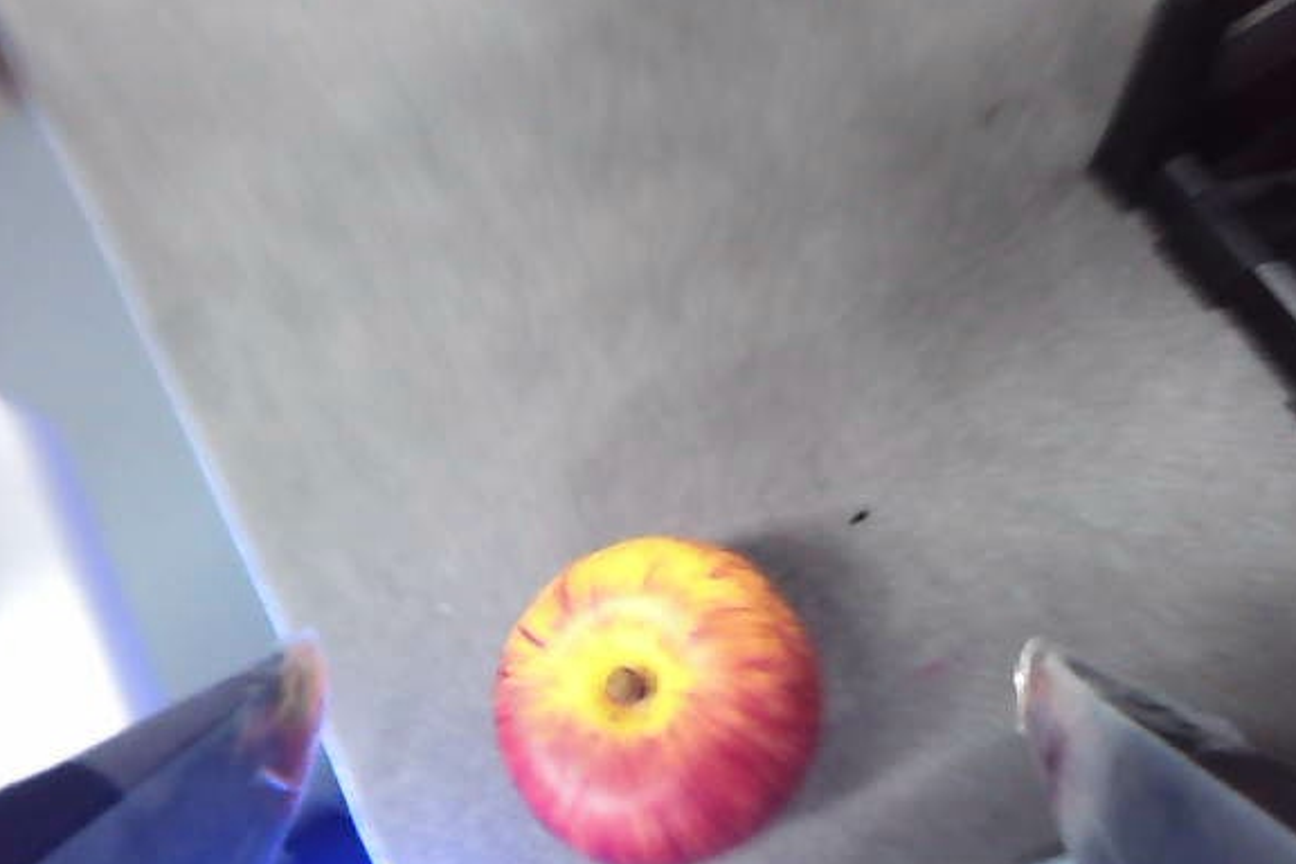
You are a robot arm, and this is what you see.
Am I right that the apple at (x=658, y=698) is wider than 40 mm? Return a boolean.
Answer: true
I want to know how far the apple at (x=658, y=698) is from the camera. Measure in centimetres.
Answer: about 20.0 cm
